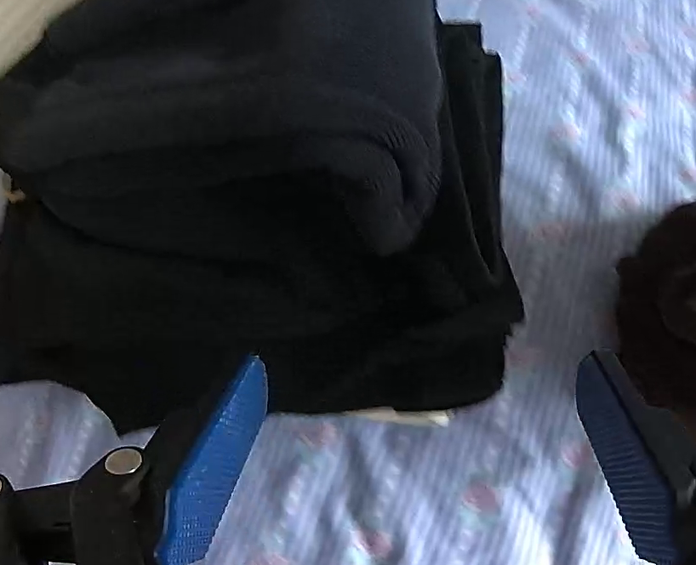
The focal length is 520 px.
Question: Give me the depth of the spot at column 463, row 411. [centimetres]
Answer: 30.0

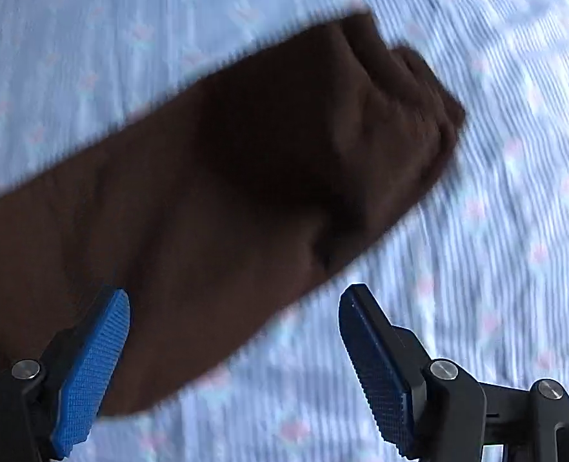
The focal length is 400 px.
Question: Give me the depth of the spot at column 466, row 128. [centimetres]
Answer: 30.0

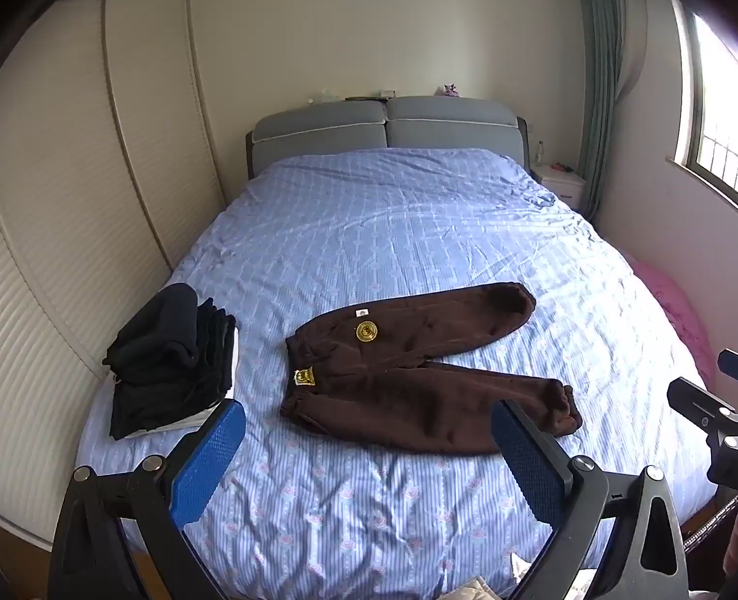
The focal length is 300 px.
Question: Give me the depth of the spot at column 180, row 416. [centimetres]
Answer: 44.5

